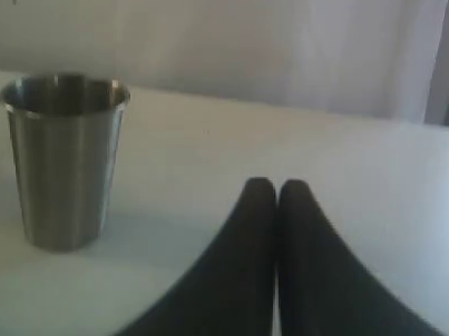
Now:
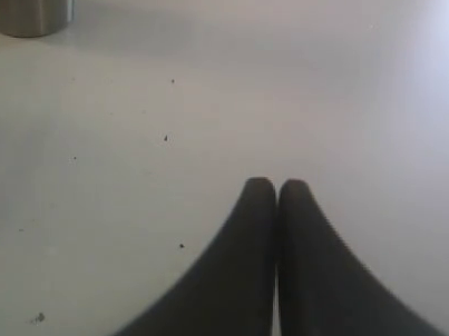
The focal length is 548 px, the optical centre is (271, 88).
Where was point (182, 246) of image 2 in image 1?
out of view
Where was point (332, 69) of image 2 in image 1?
hidden
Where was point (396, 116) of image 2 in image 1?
hidden
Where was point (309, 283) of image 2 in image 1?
on the gripper
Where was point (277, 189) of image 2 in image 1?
on the gripper
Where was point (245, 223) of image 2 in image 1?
on the gripper
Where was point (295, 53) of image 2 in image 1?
hidden
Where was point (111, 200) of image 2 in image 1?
out of view
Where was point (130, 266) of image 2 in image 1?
out of view
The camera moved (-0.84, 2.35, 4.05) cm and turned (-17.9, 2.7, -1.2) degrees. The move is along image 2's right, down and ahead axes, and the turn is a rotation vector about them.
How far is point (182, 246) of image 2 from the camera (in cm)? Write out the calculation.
Same point in image 1: out of view, so can't triangulate
Depth ≈ 28.1 cm
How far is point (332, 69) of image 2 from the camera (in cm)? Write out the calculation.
Same point in image 1: hidden, so can't triangulate
Depth ≈ 43.1 cm
